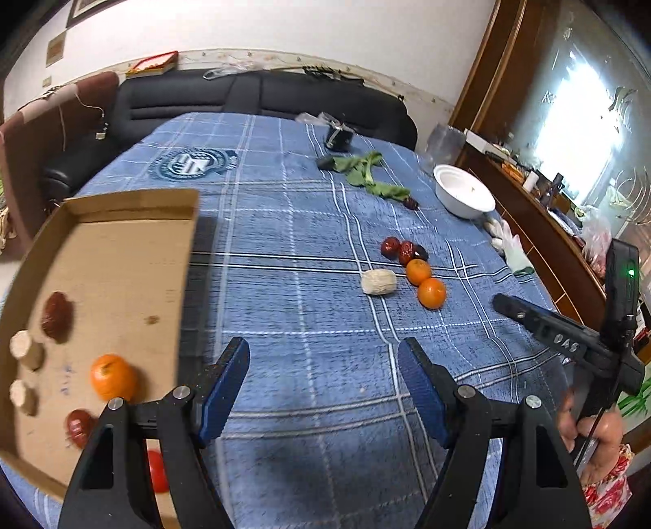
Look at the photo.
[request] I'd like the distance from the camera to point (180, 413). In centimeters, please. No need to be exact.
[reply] 6 cm.
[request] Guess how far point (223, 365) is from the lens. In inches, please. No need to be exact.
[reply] 3 in.
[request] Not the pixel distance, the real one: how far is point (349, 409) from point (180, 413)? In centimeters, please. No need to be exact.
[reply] 14 cm.
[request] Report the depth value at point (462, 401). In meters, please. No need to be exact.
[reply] 0.06 m.
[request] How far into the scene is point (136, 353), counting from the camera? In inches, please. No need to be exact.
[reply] 6 in.
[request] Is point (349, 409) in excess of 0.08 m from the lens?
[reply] Yes.
